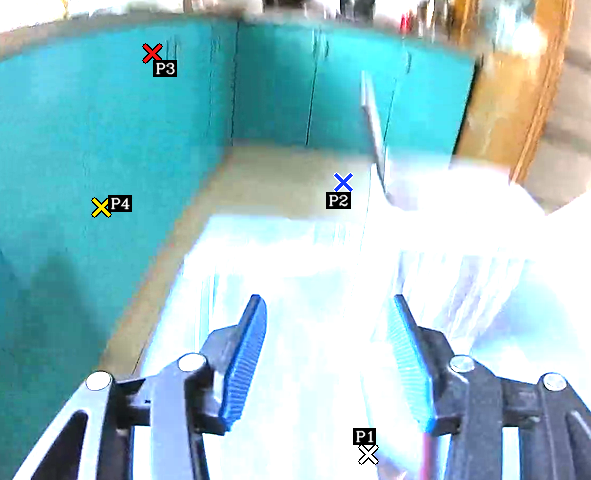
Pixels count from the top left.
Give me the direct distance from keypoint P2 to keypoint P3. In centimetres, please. 114.0
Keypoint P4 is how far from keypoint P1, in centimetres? 73.0
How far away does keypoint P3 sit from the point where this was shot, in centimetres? 72.1
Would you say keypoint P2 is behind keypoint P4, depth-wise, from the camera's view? Yes.
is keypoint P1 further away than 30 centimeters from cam No.
